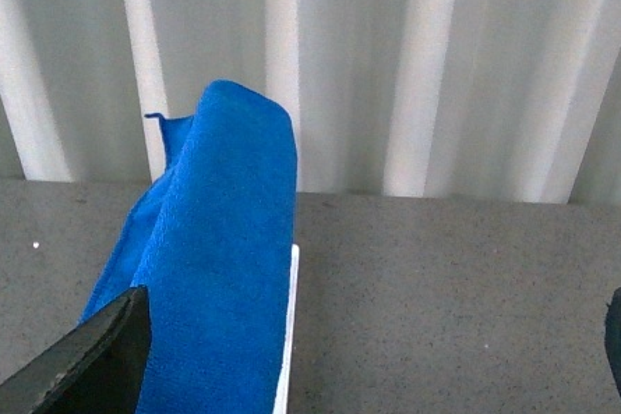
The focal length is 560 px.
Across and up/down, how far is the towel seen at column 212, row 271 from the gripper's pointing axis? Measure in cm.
6.9 to the left, 12.3 down
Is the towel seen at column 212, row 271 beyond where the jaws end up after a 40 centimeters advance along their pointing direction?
no
